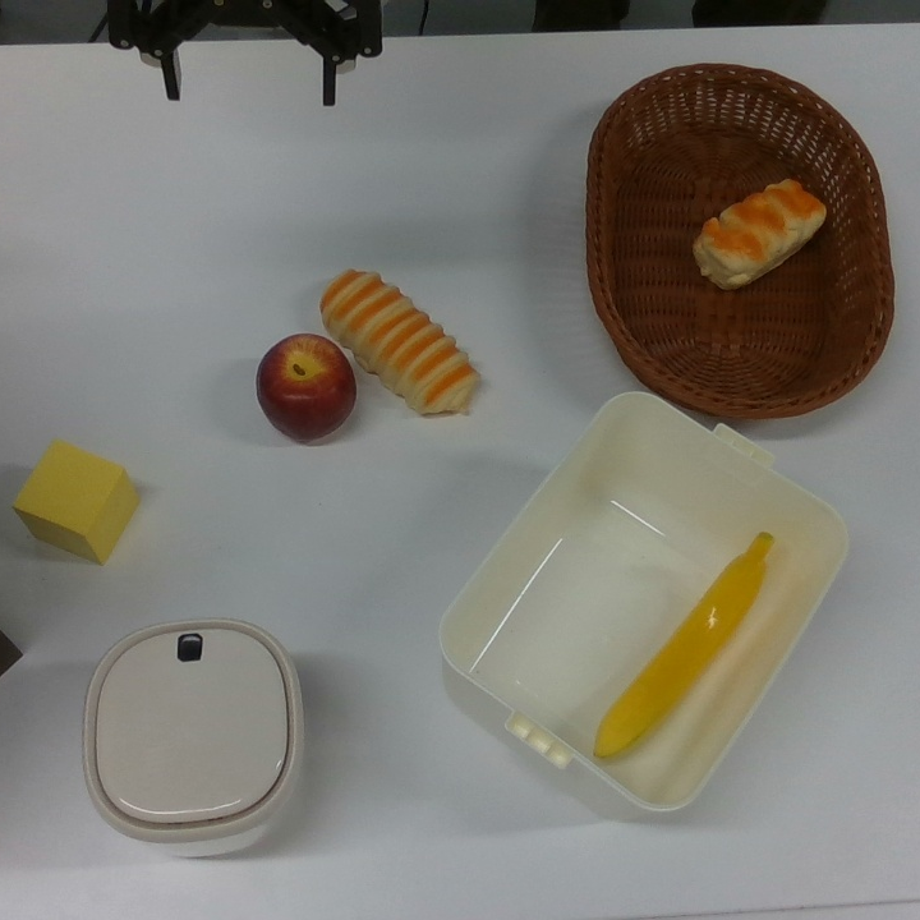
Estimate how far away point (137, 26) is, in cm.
63.1
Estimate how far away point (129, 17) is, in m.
0.61
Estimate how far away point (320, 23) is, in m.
0.63
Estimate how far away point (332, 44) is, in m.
0.64
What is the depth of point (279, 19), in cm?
61.2
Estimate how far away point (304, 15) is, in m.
0.62
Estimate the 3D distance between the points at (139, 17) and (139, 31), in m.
0.009
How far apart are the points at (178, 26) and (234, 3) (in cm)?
3.3
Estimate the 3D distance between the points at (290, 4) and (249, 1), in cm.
2.2
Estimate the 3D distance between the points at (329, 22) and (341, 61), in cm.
2.3
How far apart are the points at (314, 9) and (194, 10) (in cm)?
6.7
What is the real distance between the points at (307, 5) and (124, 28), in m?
0.10
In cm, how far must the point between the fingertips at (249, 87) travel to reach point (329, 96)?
4.9
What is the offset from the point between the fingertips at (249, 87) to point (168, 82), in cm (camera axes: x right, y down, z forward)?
-4.5, 0.4, -2.1
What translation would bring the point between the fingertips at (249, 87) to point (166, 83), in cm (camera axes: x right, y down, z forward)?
-4.6, 0.5, -2.1
